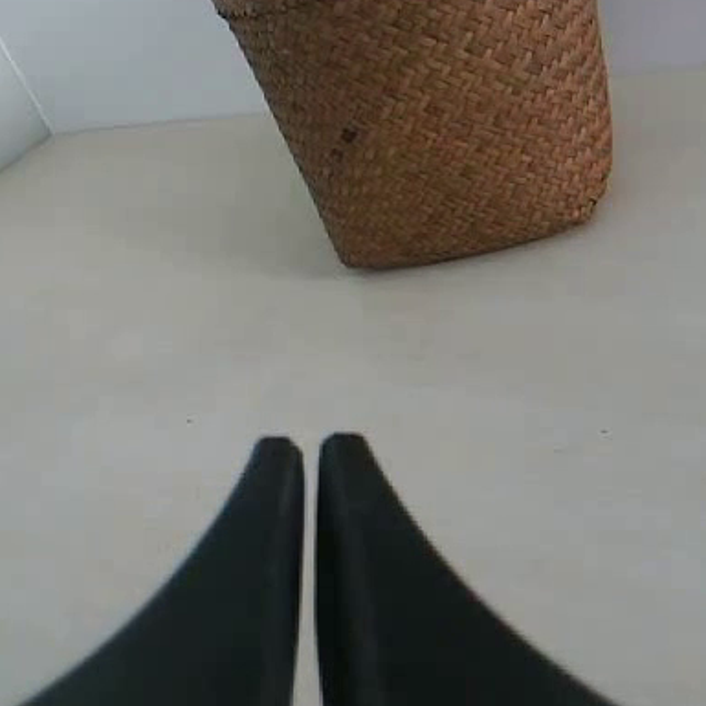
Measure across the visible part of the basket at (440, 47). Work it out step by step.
Physical size ≈ 19.7 cm
Edges: (254, 71), (598, 28)
Size in pixels = √((598 - 254)² + (71 - 28)²) = 347 px
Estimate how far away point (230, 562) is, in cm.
8.4
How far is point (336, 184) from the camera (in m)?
0.540
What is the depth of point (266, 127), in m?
0.911
